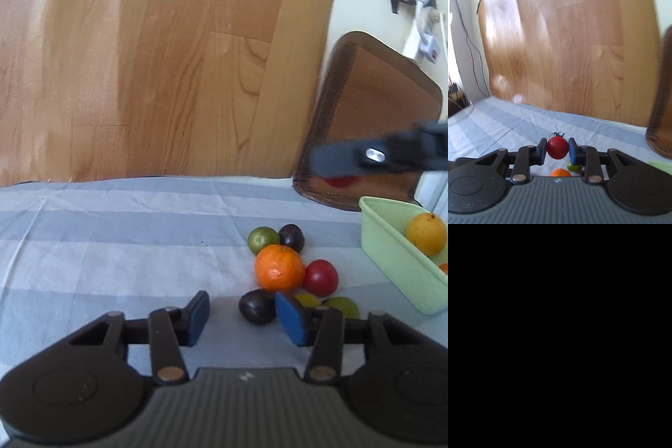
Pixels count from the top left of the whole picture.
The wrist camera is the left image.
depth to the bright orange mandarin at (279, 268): 174 millimetres.
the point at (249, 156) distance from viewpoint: 394 millimetres.
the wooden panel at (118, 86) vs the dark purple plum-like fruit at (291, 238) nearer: The dark purple plum-like fruit.
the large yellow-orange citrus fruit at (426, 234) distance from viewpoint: 250 millimetres.
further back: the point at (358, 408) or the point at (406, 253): The point at (406, 253).
